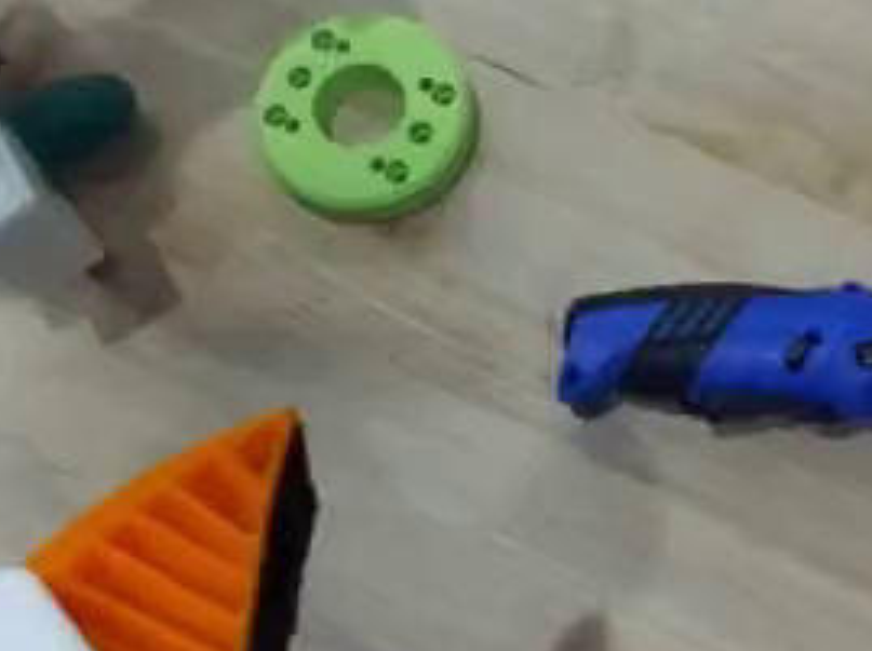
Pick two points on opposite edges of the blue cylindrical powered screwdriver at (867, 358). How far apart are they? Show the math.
Physical span ≈ 4.9 cm
Edge pixels: (866, 423), (869, 290)
Span in pixels = √((869 − 866)² + (423 − 290)²) = 133 px
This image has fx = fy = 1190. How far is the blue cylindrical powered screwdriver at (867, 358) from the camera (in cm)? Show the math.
Distance from the camera = focal length × physical span ÷ span in pixels = 1190 × 4.9 ÷ 133 = 43.8 cm
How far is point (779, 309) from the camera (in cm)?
43.5
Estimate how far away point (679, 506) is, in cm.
45.4
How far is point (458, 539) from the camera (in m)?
0.46
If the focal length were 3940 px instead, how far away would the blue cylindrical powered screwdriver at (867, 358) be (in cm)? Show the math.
Distance from the camera = focal length × physical span ÷ span in pixels = 3940 × 4.9 ÷ 133 = 145.2 cm
